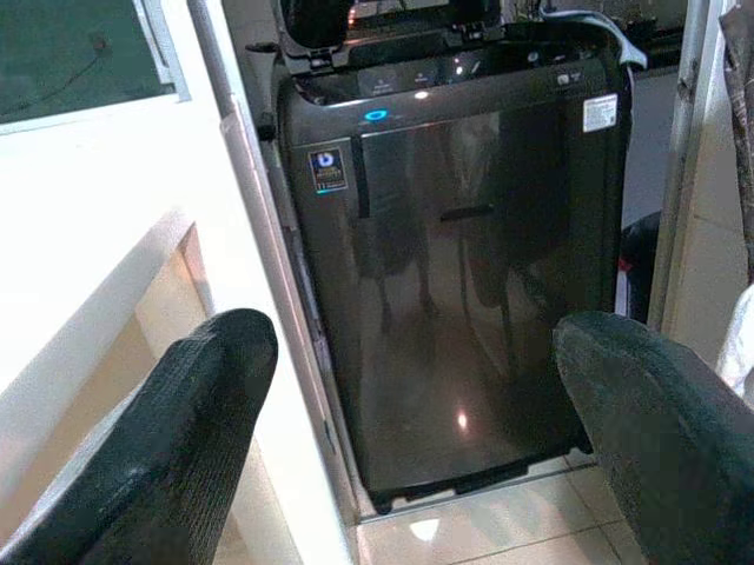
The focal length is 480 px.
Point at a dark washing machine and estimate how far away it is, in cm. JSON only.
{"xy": [493, 126], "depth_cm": 70.5}
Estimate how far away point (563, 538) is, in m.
0.874
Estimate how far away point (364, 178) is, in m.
0.697
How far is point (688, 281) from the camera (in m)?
0.834
